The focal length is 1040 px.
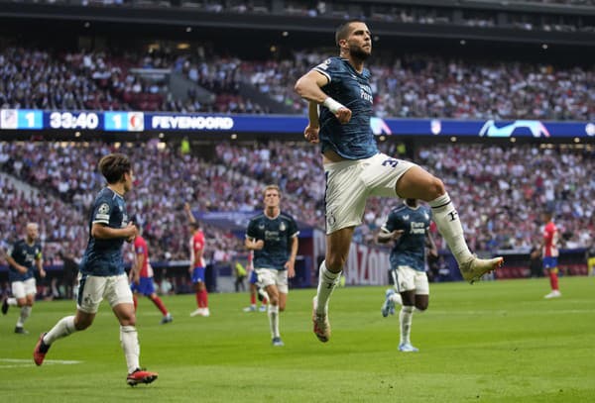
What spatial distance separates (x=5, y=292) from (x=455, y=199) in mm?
26851

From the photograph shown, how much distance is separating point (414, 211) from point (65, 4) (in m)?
41.4

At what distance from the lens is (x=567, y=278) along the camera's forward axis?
48562 mm

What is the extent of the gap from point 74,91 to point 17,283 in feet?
104

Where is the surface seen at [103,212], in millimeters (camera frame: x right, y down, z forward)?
(-2303, 130, 12391)

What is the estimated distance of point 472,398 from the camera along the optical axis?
10.4m

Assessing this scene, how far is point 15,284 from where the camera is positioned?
2455 cm

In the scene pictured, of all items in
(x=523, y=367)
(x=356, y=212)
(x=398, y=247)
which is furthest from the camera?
(x=398, y=247)

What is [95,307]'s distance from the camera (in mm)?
12711

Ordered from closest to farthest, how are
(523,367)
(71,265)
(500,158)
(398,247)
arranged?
(523,367) < (398,247) < (71,265) < (500,158)

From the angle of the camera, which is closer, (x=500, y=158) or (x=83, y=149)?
(x=83, y=149)

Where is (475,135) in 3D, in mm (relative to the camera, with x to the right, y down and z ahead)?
(10625, -3966, 62250)

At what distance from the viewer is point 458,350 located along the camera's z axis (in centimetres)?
1644

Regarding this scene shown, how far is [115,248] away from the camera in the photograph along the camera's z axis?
12.7 m

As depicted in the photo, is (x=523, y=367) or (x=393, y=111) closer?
(x=523, y=367)

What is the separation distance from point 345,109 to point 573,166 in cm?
5844

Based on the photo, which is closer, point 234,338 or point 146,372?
point 146,372

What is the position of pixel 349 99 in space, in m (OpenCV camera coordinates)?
(0.53, -1.04, 10.59)

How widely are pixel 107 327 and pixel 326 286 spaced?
49.8 feet

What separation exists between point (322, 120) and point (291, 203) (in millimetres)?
44076

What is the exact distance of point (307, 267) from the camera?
49.6m

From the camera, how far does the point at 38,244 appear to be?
25016 mm

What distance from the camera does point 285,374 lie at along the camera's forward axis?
1351 centimetres
